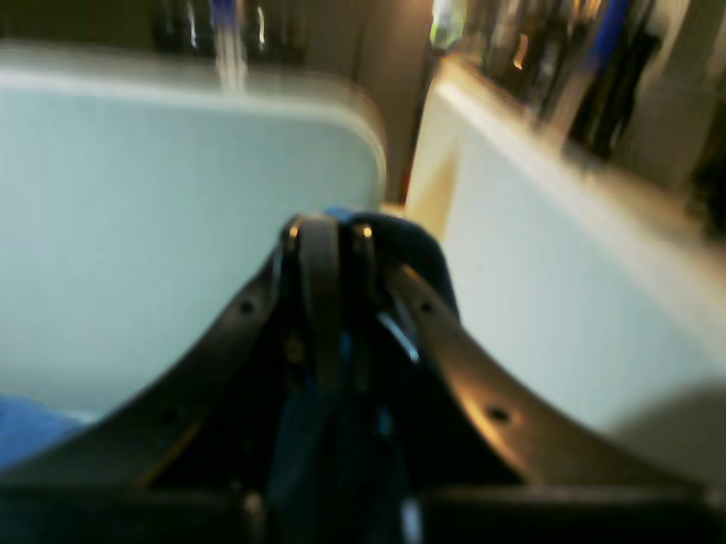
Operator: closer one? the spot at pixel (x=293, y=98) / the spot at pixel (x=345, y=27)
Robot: the spot at pixel (x=293, y=98)
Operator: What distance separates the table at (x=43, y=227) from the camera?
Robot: 476 mm
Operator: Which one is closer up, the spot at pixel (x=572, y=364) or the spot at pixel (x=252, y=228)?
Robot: the spot at pixel (x=572, y=364)
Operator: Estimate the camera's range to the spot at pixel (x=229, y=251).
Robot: 513 mm
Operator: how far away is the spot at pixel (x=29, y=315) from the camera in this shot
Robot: 527 mm
